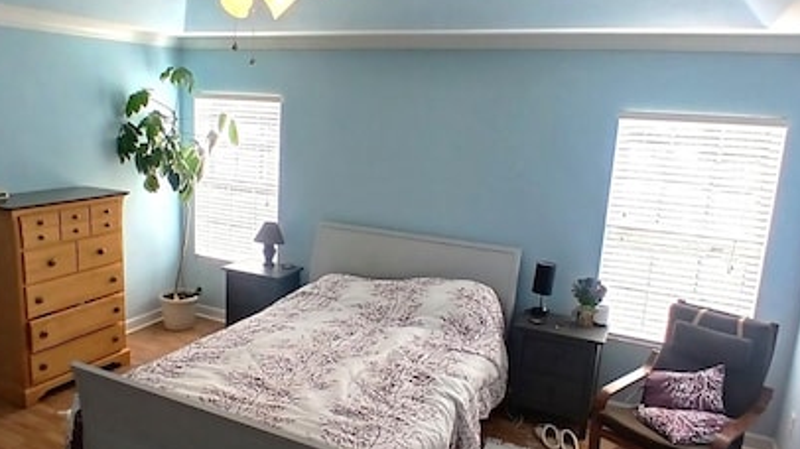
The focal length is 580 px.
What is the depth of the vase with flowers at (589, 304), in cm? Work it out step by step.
Edges: (589, 276), (589, 326)
Actual size: about 31.5 cm
Apparent size = 326 - 276 = 50 px
Distance = focal length * actual size / apparent size = 580 * 31.5 / 50 = 365.4 cm
